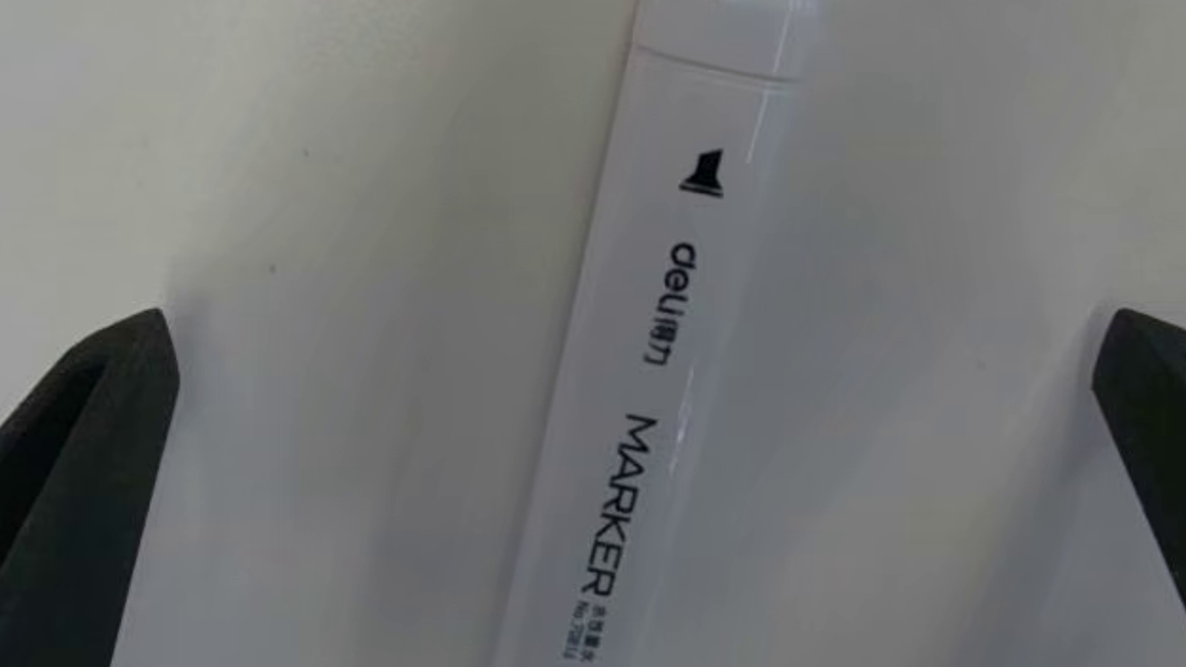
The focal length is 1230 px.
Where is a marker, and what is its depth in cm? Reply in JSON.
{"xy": [681, 122], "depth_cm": 11.0}
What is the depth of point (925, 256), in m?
0.125
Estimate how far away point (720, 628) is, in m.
0.143
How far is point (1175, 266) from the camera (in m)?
0.123
